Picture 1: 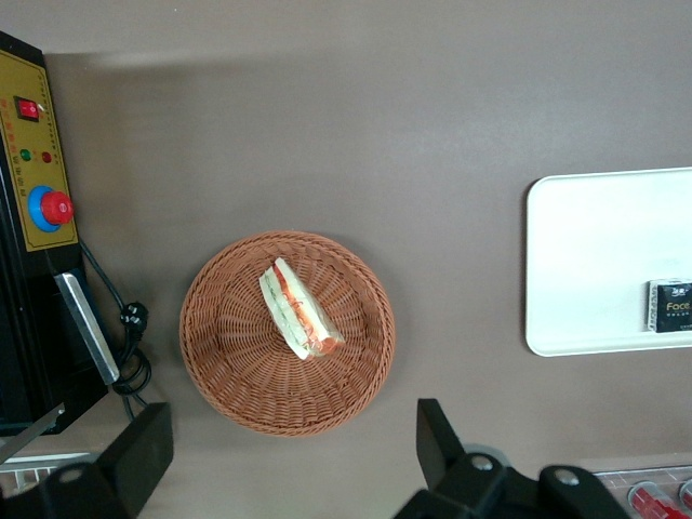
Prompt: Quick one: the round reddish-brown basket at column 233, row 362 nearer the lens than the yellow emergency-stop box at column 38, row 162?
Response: No.

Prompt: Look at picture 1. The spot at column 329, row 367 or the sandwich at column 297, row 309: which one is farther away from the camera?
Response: Farther: the spot at column 329, row 367

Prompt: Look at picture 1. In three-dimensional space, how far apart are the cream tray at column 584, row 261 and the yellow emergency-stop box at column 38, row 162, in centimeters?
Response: 73.6 cm

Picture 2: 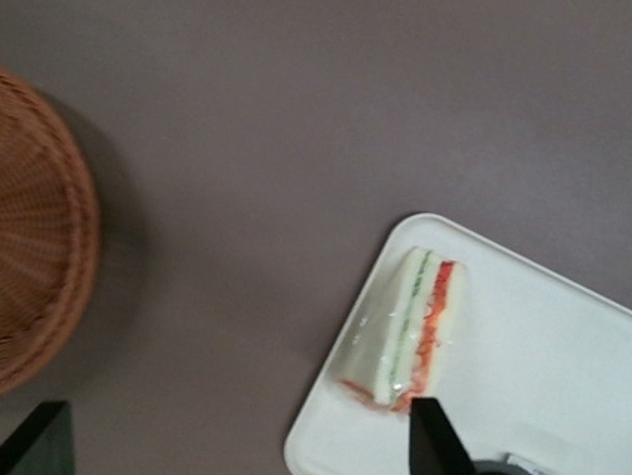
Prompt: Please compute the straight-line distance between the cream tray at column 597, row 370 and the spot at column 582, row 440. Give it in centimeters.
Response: Looks like 6.4 cm.

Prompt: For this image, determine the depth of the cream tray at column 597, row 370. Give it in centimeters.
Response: About 50.1 cm.

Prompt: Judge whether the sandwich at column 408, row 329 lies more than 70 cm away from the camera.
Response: No.

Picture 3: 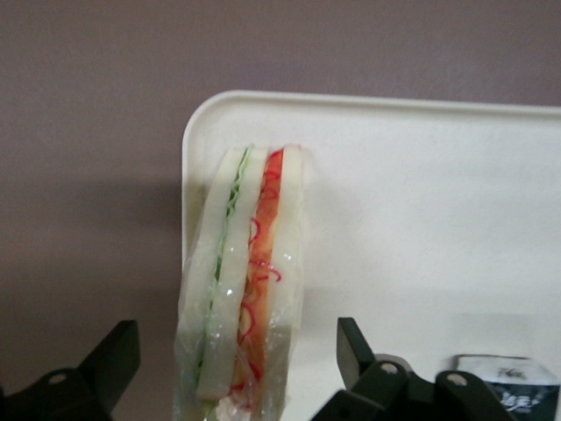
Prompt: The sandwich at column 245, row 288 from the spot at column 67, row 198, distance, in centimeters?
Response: 14.9 cm

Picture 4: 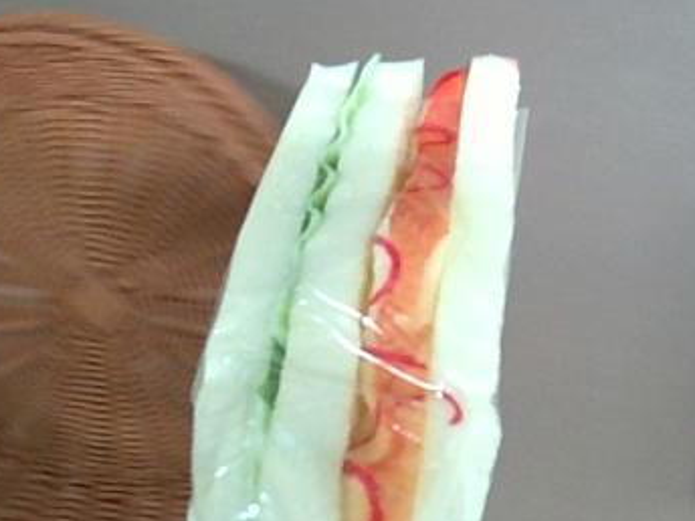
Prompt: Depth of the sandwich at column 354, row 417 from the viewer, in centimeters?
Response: I'd say 11.8 cm.

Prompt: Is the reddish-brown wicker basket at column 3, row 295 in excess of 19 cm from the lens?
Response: Yes.

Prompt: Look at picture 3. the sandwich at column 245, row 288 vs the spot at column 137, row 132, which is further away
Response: The spot at column 137, row 132 lies farther out.

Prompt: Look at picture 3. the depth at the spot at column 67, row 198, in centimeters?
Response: 22.3 cm or so.

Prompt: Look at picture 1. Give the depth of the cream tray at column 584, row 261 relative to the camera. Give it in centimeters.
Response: About 60.3 cm.

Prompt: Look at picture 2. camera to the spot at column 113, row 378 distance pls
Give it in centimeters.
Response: Roughly 51.9 cm from the viewpoint.

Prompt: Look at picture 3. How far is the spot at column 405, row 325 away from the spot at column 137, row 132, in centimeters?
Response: Best guess: 21.4 cm.

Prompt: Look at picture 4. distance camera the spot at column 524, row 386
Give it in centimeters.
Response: About 41.3 cm from the camera.

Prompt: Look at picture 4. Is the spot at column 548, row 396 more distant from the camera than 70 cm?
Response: No.

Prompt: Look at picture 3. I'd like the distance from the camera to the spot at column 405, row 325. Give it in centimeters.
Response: I'd estimate 22.5 cm.

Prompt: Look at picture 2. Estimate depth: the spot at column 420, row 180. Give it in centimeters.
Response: About 49.0 cm.

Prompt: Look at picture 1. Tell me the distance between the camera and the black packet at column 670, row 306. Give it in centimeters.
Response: Close to 60.0 cm.

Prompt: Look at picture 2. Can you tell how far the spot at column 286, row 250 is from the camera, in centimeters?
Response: Close to 50.1 cm.

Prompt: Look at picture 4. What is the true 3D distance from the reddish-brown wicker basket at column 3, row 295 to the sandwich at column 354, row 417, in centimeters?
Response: Roughly 39.1 cm.

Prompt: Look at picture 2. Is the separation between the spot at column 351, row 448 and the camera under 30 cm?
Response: No.

